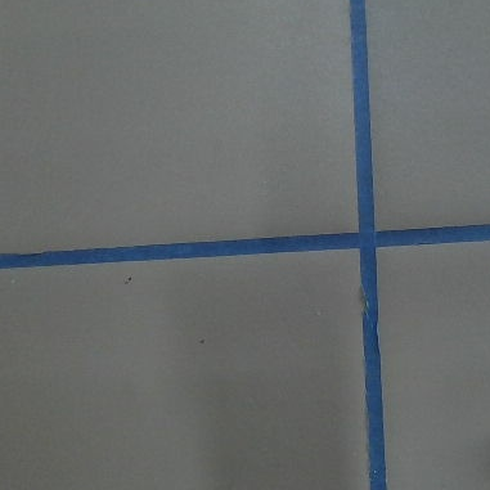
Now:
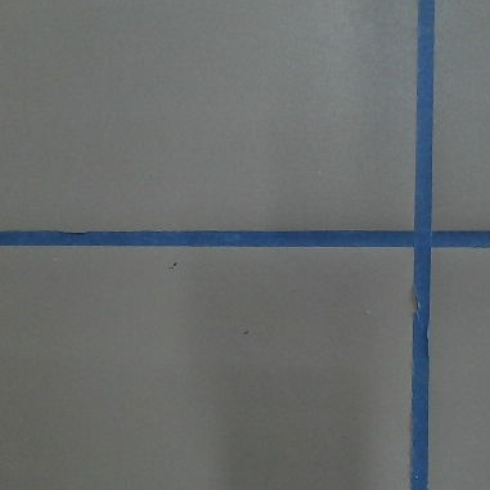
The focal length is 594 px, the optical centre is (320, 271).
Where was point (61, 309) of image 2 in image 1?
[20, 330]
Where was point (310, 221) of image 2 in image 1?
[258, 229]
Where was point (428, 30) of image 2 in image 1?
[361, 38]
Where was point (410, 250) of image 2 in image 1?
[356, 251]
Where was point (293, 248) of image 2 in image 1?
[243, 257]
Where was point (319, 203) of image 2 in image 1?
[266, 211]
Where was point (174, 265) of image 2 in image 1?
[128, 280]
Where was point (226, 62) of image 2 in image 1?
[169, 79]
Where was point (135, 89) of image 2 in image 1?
[82, 111]
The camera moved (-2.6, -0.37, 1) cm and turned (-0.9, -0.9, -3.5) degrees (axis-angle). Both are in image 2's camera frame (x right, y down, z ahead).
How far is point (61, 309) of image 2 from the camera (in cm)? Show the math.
Match in image 1: (20, 330)
Lens distortion: small
Without the rotation = (20, 330) rotated by (0.9, 0.9, 3.5) degrees = (29, 302)
Parallax in x = 29 - 61 = -32 px
Pixels from centre = 29 - 320 = -291 px
Depth = (focal length · move right - pixels from centre · move ahead) / parallax = (594 · (-2.6) - (-291) · 1) / (-32) = (-1544.4 - (-291)) / (-32) = -1253.4 / (-32) = 39.2 cm
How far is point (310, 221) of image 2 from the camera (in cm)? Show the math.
Match in image 1: (258, 229)
Lens distortion: small
Without the rotation = (258, 229) rotated by (0.9, 0.9, 3.5) degrees = (270, 216)
Parallax in x = 270 - 310 = -40 px
Pixels from centre = 270 - 320 = -50 px
Depth = (focal length · move right - pixels from centre · move ahead) / parallax = (594 · (-2.6) - (-50) · 1) / (-40) = (-1544.4 - (-50)) / (-40) = -1494.4 / (-40) = 37.4 cm
